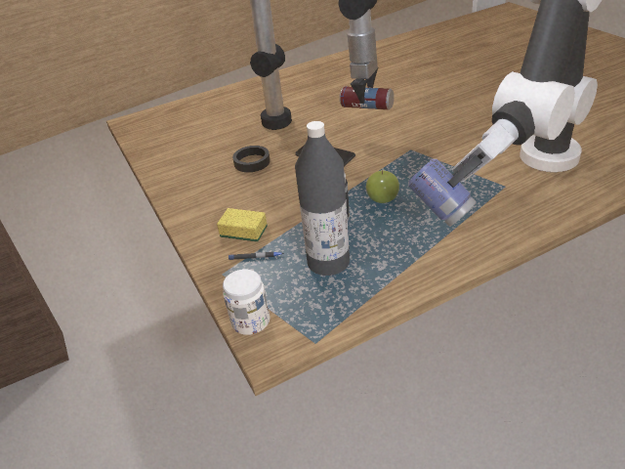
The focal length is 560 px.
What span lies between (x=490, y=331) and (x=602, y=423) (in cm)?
42.3

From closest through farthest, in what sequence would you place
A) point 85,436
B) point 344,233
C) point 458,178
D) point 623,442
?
point 458,178 → point 344,233 → point 623,442 → point 85,436

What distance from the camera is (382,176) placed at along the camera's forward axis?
125.5cm

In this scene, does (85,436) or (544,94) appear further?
(85,436)

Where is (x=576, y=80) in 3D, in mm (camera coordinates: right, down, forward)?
(566, -330, 1202)

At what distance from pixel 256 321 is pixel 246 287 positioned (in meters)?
0.073

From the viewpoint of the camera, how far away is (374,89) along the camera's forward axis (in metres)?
1.424

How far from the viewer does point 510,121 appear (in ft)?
3.415

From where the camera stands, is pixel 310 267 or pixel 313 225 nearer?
pixel 313 225

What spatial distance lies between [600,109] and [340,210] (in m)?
0.939

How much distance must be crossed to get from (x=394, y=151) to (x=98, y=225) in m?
1.635

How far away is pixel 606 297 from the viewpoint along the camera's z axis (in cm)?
195.4

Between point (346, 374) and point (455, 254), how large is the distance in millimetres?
801

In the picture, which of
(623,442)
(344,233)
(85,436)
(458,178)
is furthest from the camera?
(85,436)

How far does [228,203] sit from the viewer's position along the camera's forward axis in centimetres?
134.9

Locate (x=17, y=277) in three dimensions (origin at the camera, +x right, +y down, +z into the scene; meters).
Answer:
(-0.892, 0.128, 1.695)

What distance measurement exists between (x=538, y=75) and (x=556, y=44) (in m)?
0.064

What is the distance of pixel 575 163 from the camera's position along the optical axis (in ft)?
4.350

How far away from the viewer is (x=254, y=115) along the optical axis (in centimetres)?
169.9

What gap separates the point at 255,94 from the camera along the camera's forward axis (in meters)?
1.818

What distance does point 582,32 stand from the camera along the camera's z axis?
1118 millimetres

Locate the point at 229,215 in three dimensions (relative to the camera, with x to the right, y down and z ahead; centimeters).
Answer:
(-18.3, -4.2, 124.6)

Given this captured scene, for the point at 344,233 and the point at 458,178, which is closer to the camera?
the point at 458,178
